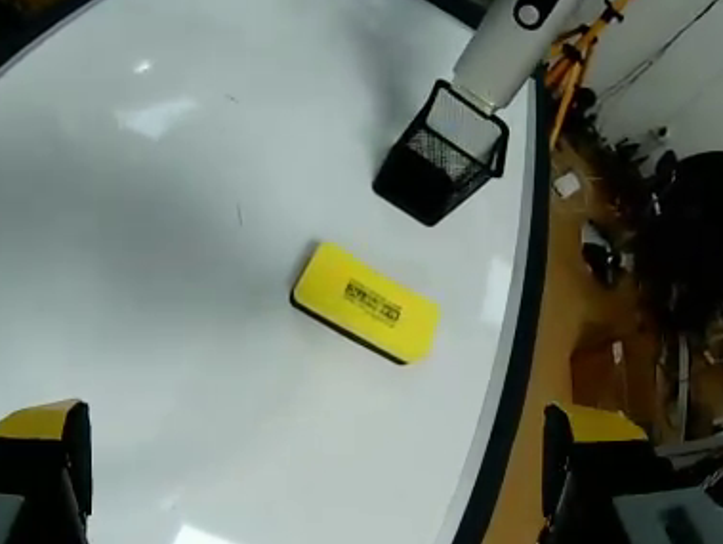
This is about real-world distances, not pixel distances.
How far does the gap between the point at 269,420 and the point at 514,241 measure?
1.016ft

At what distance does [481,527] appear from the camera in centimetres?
29.1

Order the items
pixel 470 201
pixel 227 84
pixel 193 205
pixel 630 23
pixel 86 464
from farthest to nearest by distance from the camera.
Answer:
pixel 630 23, pixel 470 201, pixel 227 84, pixel 193 205, pixel 86 464

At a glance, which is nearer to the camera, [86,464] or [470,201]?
[86,464]

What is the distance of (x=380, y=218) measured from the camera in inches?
14.08

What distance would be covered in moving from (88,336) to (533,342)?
15.44 inches

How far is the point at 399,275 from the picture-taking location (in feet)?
1.129

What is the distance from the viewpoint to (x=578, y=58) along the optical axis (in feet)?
4.727

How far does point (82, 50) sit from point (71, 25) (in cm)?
5.6

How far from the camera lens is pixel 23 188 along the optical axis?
0.762ft

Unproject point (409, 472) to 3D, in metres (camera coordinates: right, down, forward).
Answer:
(0.040, 0.156, 0.285)

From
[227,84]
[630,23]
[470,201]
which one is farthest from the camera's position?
[630,23]

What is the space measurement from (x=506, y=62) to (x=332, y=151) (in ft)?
0.605

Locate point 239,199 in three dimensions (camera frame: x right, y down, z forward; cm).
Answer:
(-9.8, -5.8, 30.9)

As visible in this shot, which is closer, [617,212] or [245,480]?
[245,480]

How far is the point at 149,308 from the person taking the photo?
252 millimetres

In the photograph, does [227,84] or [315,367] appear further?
[227,84]

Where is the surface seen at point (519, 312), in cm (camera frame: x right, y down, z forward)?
(16.1, 4.3, 38.7)

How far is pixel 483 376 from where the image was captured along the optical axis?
1.121 feet

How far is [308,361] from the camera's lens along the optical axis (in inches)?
11.27

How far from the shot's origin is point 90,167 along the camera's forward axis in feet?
0.864

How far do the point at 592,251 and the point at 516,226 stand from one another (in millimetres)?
1667

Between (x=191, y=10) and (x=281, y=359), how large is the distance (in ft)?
1.311
